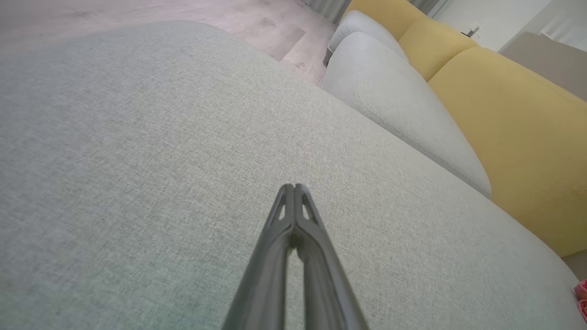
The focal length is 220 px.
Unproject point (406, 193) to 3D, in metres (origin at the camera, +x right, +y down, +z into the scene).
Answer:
(0.141, 0.024, 0.277)

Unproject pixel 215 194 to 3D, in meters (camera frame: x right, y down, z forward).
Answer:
(-0.056, 0.014, 0.160)

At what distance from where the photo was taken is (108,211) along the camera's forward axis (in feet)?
0.411

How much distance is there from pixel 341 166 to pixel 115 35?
0.288m

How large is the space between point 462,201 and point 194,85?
1.347 ft

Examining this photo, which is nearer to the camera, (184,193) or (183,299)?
(183,299)

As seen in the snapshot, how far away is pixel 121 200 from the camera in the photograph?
0.432 ft

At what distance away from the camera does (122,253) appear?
117 mm

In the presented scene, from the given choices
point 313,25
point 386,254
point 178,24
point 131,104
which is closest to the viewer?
point 131,104

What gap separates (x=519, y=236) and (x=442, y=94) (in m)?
1.101

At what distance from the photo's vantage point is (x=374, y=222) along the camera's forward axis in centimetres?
21.5

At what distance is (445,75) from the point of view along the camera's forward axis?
1299mm

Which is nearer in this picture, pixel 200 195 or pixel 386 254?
pixel 200 195

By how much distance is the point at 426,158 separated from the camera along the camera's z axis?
1.340ft

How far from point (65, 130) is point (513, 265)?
511 millimetres

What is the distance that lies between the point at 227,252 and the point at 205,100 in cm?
15.0

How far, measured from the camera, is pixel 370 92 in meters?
0.619

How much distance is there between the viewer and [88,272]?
10.7 centimetres

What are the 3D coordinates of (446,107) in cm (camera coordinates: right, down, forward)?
(80.1, -35.1, 114.5)

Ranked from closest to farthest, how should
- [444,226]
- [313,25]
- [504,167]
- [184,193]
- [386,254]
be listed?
1. [184,193]
2. [386,254]
3. [444,226]
4. [504,167]
5. [313,25]

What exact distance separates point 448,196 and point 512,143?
672 mm

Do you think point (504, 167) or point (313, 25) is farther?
point (313, 25)

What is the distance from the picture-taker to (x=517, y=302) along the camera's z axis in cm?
25.1
